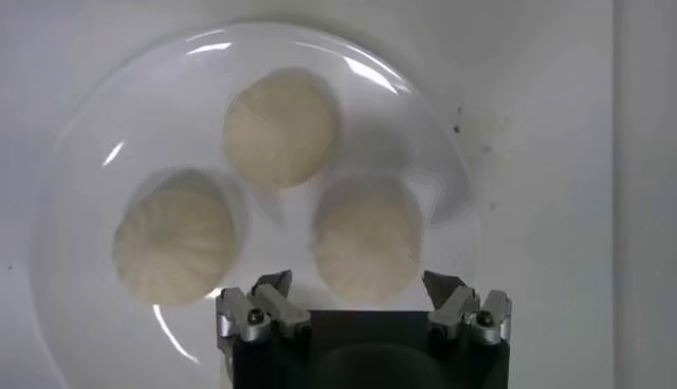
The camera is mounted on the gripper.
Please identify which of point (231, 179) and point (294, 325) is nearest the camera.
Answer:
point (294, 325)
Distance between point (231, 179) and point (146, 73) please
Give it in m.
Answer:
0.092 m
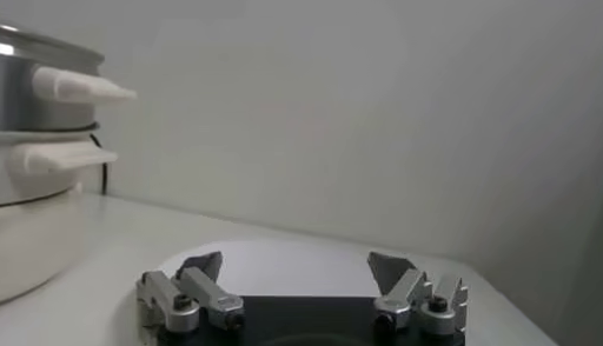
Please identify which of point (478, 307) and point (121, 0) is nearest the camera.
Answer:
point (478, 307)
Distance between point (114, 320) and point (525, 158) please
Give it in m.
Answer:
0.637 m
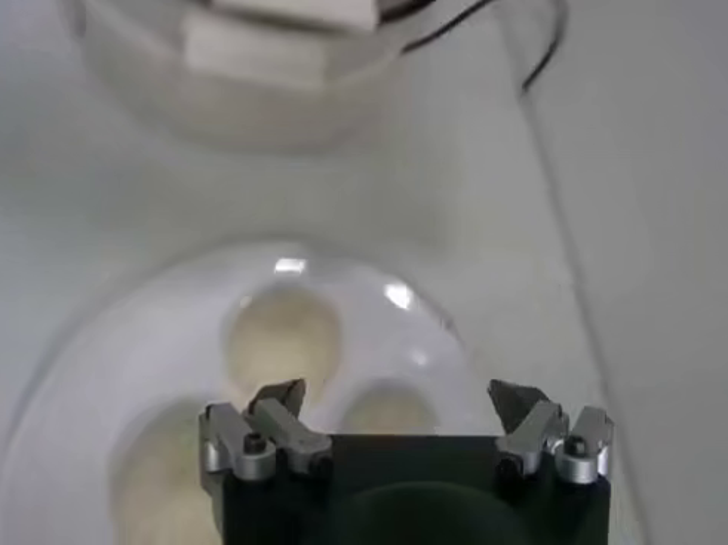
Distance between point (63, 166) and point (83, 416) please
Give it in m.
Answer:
0.172 m
